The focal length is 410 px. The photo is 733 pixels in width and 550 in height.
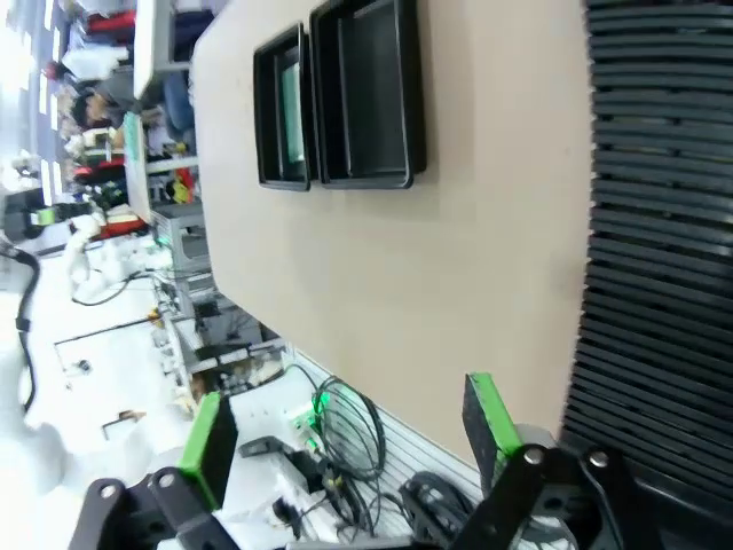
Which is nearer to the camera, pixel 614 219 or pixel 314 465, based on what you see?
pixel 614 219

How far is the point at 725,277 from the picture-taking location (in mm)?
150

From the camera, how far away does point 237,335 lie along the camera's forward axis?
3117 millimetres

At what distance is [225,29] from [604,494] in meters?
0.821

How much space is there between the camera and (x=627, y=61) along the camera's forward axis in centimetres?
16.5

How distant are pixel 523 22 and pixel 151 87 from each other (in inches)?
82.00

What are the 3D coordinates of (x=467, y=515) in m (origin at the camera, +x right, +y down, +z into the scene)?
(0.154, 0.362, 0.568)

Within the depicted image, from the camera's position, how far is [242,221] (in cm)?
71.5

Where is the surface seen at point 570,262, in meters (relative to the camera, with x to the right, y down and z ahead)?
(0.129, -0.013, 0.245)

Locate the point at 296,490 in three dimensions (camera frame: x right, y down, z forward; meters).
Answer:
(-0.214, 0.608, 1.102)

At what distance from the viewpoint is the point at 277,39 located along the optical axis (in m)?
0.429

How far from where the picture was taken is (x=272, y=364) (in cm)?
290.7

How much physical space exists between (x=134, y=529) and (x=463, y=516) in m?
0.616

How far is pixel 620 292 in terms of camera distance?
0.203 m

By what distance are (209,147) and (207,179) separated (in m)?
0.076

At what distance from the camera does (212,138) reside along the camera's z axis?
0.779 metres

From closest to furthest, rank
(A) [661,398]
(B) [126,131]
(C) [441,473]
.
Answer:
(A) [661,398]
(C) [441,473]
(B) [126,131]

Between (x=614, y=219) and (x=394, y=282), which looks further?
(x=394, y=282)

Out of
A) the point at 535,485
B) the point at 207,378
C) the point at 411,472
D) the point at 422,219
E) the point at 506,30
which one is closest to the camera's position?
the point at 535,485

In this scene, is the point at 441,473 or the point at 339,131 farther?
the point at 441,473

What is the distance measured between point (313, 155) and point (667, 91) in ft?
1.134

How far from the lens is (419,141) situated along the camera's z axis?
31.1cm

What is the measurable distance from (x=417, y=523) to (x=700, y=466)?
595 millimetres
